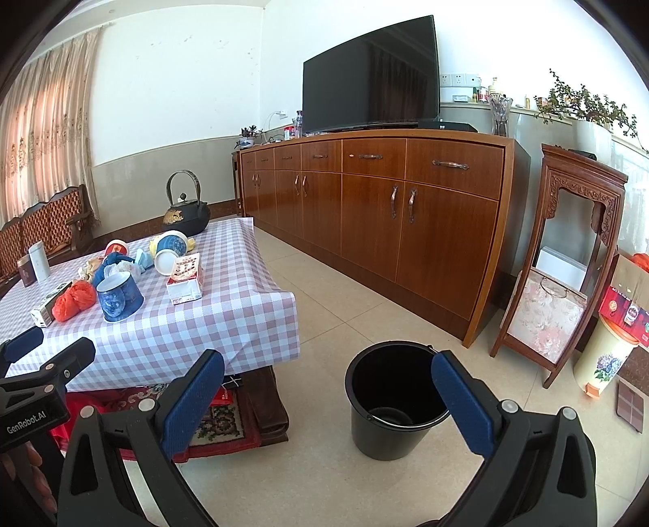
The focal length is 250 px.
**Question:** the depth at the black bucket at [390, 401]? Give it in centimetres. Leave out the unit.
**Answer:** 62.6

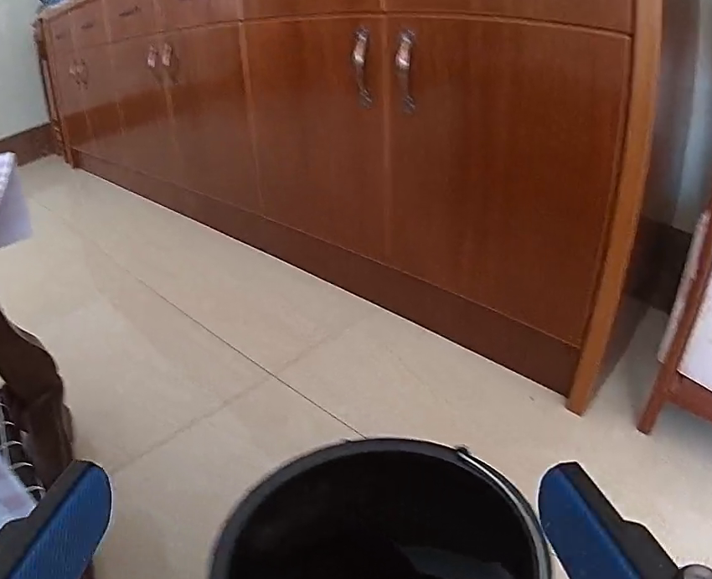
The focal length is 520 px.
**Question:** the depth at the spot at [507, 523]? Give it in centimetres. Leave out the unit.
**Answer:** 36.1

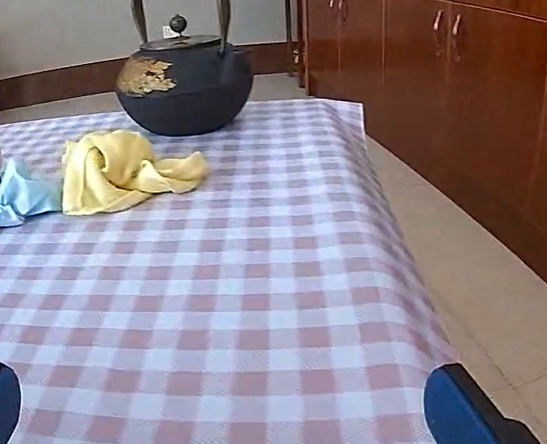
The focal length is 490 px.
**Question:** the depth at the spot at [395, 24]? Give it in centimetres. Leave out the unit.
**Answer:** 142.2

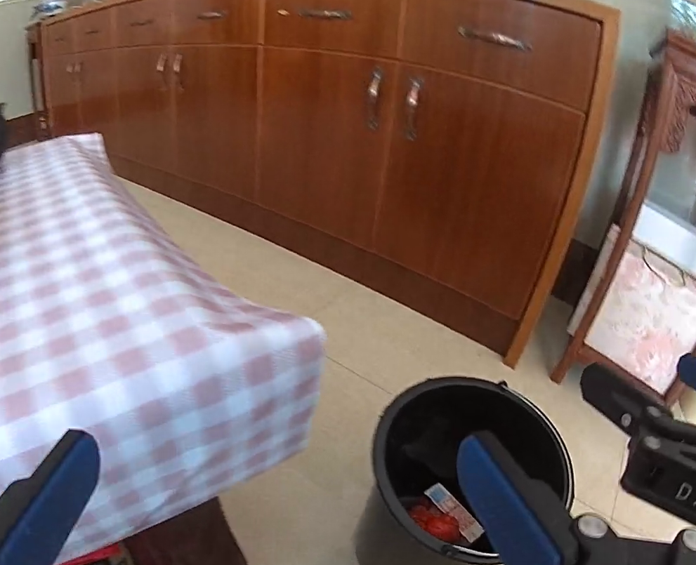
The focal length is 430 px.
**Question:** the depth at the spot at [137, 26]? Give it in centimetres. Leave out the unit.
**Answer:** 113.0

